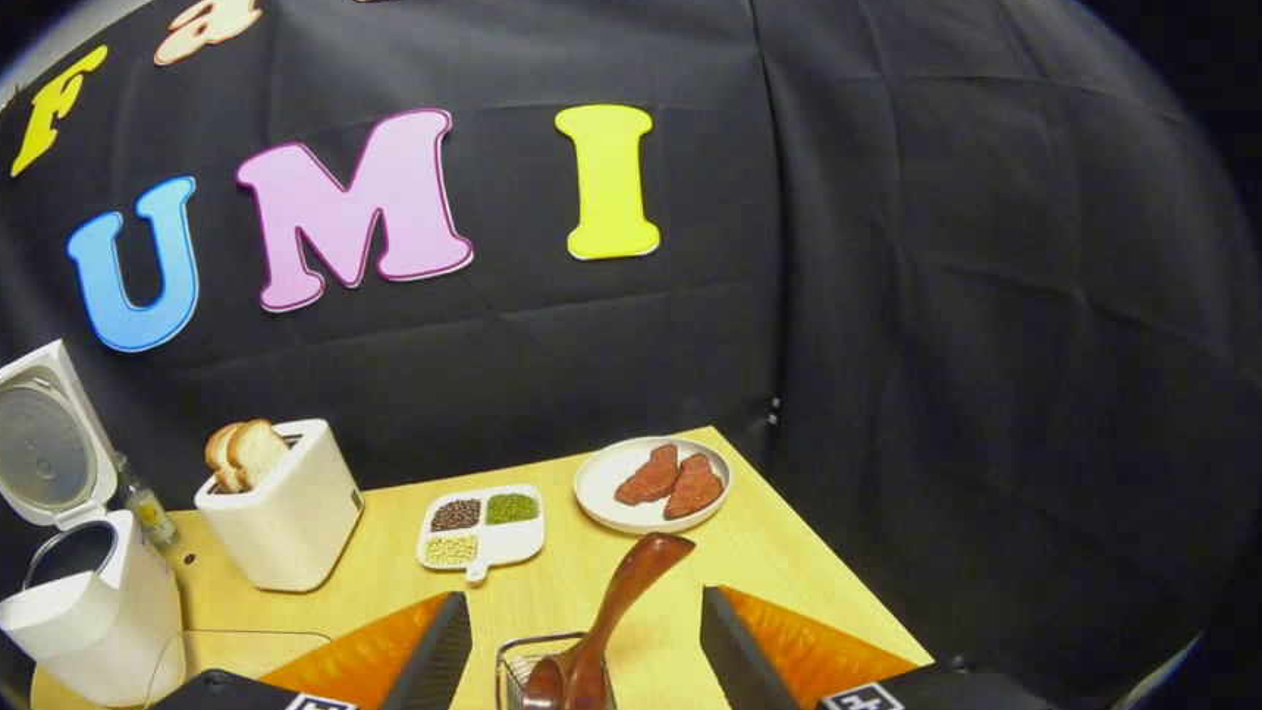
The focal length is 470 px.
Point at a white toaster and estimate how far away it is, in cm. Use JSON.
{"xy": [291, 520], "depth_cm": 44.1}
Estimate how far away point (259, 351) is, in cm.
64.4
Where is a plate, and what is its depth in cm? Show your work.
Pixel: (606, 471)
Edges: (572, 488), (734, 481)
Span in pixels = √((734 - 572)² + (488 - 481)²) = 162 px
Physical span ≈ 20.7 cm
Distance from the camera = focal length × physical span / span in pixels = 470 × 20.7 / 162 = 60.1 cm
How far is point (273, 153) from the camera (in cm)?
53.5
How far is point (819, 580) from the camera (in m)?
0.393
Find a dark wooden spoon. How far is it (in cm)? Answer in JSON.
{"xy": [640, 572], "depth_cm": 25.1}
